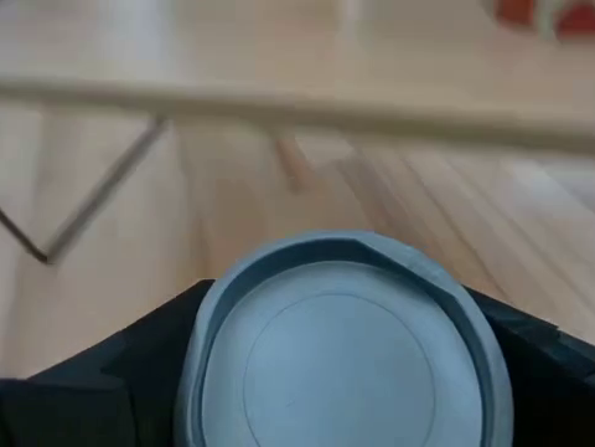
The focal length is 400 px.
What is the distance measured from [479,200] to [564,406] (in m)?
0.244

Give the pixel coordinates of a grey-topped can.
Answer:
(341, 342)

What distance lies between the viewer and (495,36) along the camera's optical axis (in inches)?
5.55

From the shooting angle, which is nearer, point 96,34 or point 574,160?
point 574,160

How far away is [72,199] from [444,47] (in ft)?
0.995

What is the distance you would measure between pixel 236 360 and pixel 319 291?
22 mm

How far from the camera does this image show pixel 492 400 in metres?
0.074

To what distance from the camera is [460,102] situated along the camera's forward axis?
11.7cm

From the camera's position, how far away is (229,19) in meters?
0.173

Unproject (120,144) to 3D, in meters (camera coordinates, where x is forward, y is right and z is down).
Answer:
(0.373, -0.166, -0.074)

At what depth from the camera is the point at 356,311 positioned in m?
0.082

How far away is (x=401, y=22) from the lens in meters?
0.154

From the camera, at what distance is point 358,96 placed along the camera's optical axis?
0.124m

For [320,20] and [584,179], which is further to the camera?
[584,179]

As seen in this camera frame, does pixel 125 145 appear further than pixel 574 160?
Yes

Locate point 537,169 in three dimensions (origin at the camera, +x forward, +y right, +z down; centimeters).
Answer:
(30.1, 17.9, -4.0)

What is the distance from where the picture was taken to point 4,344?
241 mm

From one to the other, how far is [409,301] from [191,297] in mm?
49
